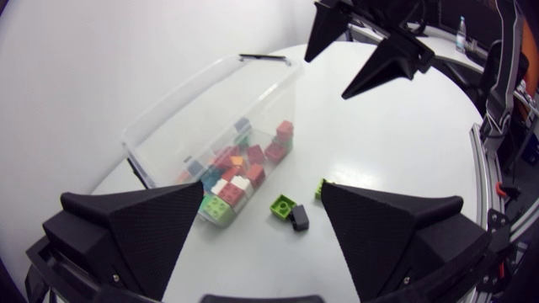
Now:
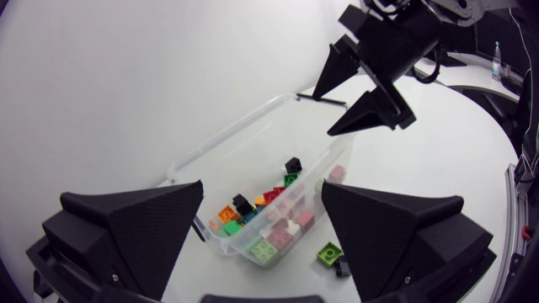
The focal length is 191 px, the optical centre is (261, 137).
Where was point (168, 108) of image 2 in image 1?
[122, 84]
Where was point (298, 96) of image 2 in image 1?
[241, 56]
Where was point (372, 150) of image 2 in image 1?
[323, 108]
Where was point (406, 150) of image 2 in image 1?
[358, 107]
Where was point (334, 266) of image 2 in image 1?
[290, 219]
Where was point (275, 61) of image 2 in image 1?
[226, 31]
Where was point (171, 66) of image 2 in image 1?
[123, 43]
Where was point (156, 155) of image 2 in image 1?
[114, 133]
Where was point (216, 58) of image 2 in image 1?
[167, 31]
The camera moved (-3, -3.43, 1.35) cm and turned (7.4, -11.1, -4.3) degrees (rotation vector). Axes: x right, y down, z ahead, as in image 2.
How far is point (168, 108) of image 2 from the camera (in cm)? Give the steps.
Match in image 1: (122, 84)
Lens distortion: too large to triangulate
Depth: about 50.8 cm
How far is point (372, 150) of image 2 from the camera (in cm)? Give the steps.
Match in image 1: (323, 108)
Lens distortion: too large to triangulate
Depth: about 42.7 cm
